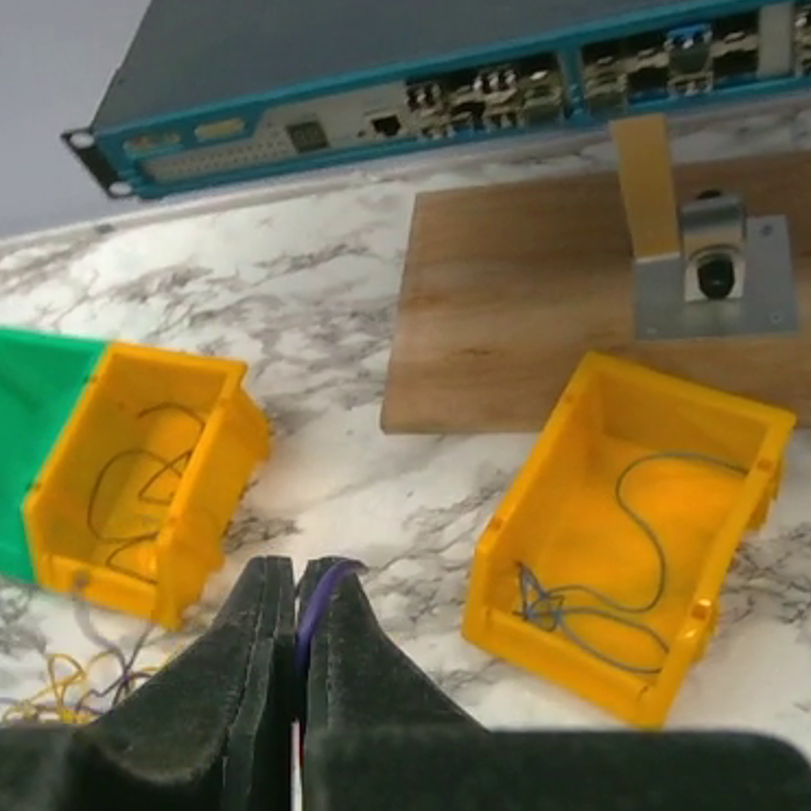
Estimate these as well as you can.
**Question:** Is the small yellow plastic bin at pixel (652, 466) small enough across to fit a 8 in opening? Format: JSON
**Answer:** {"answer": true}

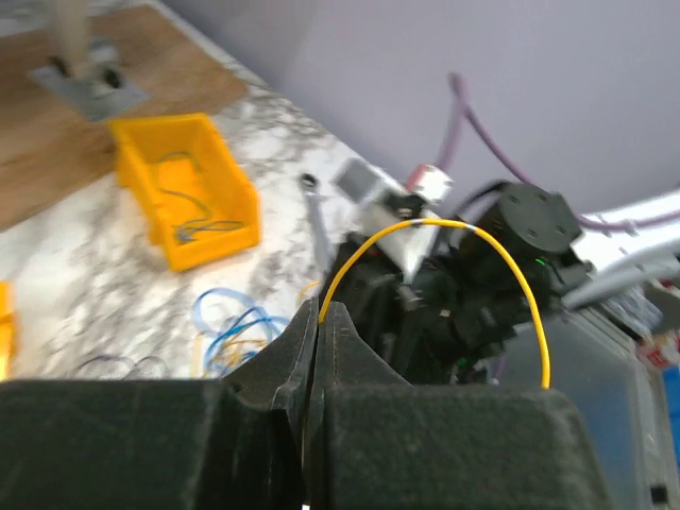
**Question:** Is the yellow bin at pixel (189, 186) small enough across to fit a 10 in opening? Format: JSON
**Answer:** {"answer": true}

